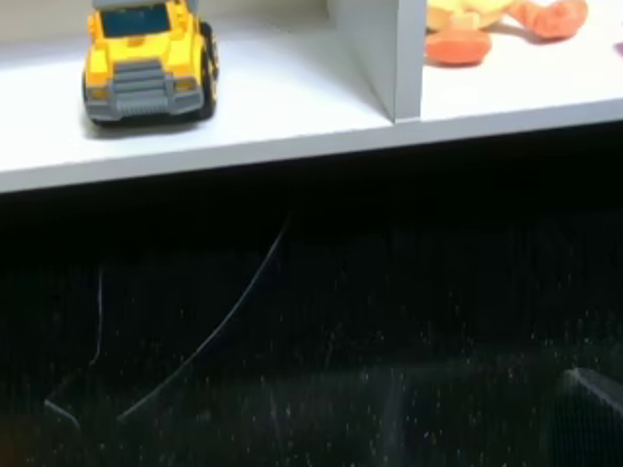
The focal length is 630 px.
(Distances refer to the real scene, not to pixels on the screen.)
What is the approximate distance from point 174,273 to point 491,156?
23.2 cm

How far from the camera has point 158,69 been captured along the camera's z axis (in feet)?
0.907

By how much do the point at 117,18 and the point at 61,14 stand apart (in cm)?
18.0

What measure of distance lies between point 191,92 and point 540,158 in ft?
0.857

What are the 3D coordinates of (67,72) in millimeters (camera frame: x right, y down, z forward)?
(-153, -101, 375)

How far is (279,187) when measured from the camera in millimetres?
434

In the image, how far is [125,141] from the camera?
298mm

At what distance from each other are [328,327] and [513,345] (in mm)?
86

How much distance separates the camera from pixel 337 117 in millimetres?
307

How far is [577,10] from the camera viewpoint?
13.55 inches

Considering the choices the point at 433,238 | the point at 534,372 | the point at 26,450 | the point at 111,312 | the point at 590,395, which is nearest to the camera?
the point at 590,395

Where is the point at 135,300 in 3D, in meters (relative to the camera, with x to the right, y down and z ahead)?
(-0.099, 0.038, 0.345)

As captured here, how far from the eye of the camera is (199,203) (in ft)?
1.394

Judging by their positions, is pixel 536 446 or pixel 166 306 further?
pixel 166 306

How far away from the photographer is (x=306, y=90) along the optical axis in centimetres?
33.4

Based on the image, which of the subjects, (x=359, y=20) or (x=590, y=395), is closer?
(x=590, y=395)

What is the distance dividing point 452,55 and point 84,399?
0.253m

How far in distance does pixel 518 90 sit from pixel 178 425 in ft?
0.727

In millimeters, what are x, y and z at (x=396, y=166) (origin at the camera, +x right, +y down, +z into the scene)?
(56, -47, 447)

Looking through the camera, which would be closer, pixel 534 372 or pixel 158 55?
pixel 158 55

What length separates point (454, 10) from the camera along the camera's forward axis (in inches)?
13.71

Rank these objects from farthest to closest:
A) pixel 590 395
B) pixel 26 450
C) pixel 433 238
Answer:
pixel 433 238 → pixel 26 450 → pixel 590 395

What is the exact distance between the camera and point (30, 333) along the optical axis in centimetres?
32.6
